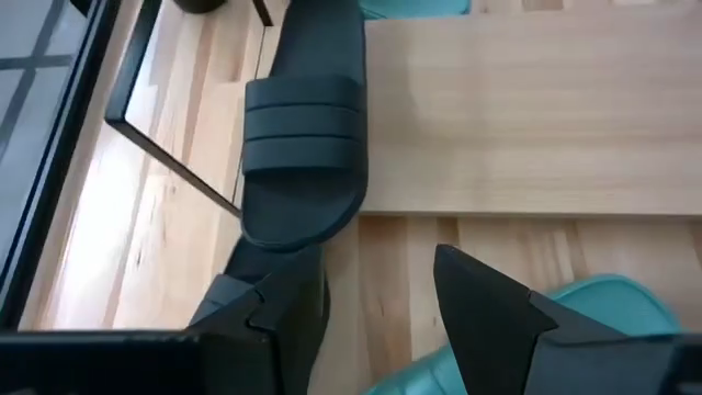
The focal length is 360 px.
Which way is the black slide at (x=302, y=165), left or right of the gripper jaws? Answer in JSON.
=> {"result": "left"}
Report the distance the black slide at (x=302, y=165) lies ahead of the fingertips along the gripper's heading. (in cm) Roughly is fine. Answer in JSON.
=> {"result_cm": 14}
